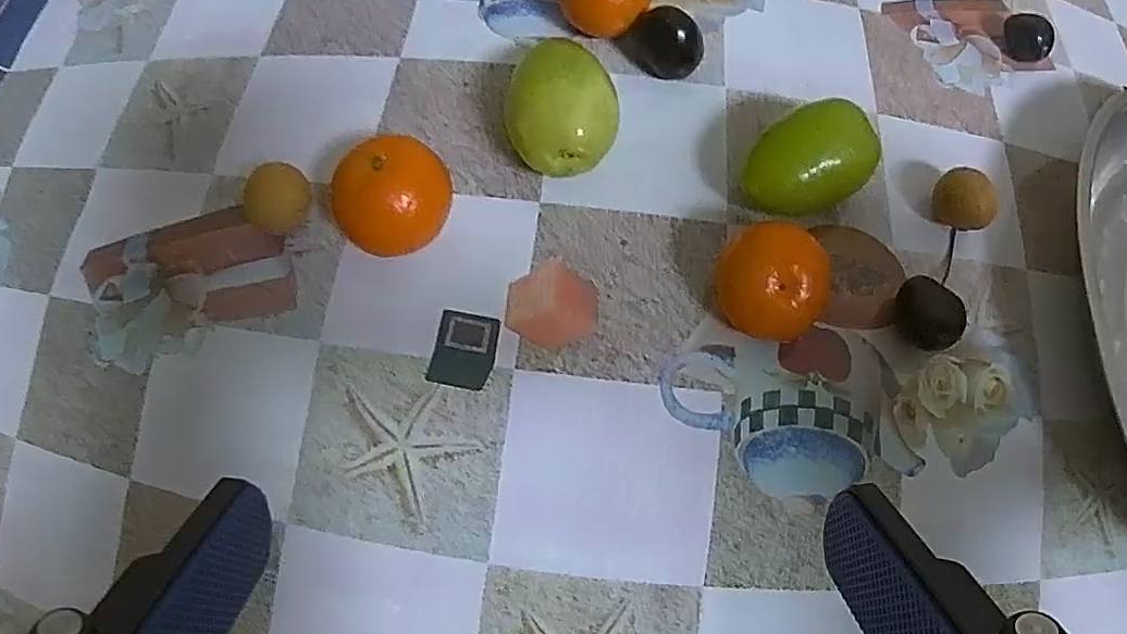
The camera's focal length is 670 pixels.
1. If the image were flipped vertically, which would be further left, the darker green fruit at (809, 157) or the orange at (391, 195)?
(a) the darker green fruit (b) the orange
(b)
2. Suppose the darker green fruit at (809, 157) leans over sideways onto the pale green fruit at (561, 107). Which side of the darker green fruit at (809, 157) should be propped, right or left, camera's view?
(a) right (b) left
(b)
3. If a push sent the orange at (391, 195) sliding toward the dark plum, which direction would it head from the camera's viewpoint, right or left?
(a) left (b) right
(b)
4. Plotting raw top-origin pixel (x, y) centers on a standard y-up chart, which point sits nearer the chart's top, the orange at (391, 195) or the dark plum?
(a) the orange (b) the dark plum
(a)
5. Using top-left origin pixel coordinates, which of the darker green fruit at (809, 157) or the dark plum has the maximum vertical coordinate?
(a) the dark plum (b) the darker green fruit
(b)
